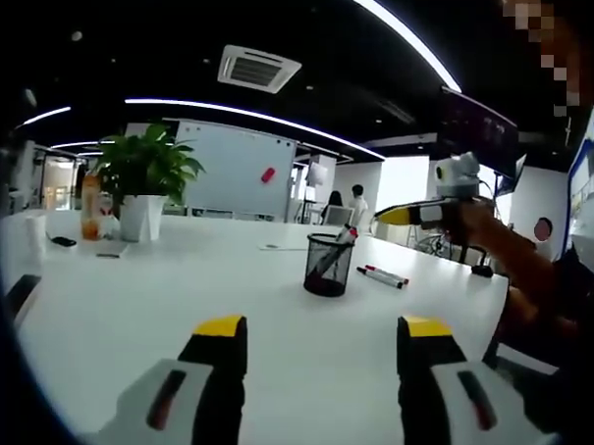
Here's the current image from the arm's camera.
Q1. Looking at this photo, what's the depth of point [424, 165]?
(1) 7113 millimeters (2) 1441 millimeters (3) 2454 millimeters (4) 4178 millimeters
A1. 4

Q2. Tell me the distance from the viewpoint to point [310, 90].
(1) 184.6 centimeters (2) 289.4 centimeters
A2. 2

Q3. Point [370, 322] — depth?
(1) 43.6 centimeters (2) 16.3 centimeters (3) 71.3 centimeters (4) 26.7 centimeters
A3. 4

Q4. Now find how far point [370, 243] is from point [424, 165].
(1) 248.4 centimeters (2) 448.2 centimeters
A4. 2

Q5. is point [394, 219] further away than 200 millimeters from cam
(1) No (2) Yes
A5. 2

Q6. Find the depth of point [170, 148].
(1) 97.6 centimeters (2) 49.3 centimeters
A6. 2

